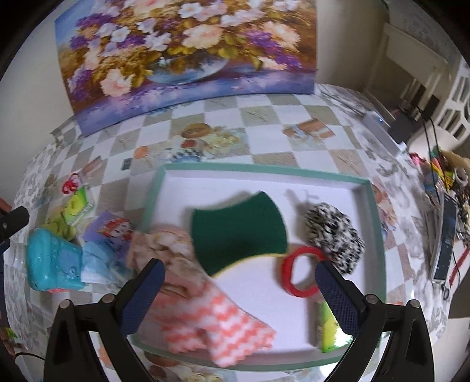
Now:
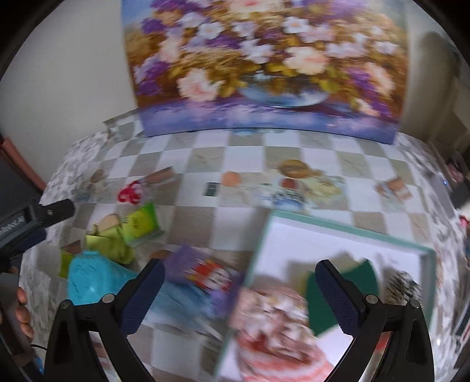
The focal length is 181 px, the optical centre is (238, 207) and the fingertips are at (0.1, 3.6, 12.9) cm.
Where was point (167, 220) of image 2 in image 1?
[95, 197]
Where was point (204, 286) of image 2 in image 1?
[111, 236]
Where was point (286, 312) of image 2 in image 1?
[169, 247]
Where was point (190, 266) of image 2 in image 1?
[103, 224]
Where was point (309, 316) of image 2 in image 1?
[194, 251]
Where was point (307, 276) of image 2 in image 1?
[192, 215]
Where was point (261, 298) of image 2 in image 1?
[148, 237]
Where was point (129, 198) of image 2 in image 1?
[69, 188]
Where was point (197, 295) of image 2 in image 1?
[109, 247]
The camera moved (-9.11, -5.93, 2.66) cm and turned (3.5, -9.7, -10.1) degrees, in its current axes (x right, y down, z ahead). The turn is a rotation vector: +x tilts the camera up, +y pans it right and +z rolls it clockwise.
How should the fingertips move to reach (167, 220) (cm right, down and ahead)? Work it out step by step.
In image 1: (95, 197)
Lens distortion: too large to triangulate
Depth by eye ≈ 25.3 cm
Right of the camera ≈ -10.5 cm
Down from the camera ≈ 2.1 cm
From the fingertips = (right, down, depth) − fingertips = (-10.5, 2.1, 25.3) − (0.1, 3.6, 12.9) = (-10.6, -1.5, 12.4) cm
If I closed now, would that point be between the fingertips? no
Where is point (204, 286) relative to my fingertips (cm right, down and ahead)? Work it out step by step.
In image 1: (111, 236)
Lens distortion: too large to triangulate
Depth by eye ≈ 16.7 cm
Right of the camera ≈ -3.4 cm
Down from the camera ≈ 8.0 cm
From the fingertips = (right, down, depth) − fingertips = (-3.4, 8.0, 16.7) − (0.1, 3.6, 12.9) = (-3.5, 4.4, 3.8) cm
If I closed now, would that point be between the fingertips? no
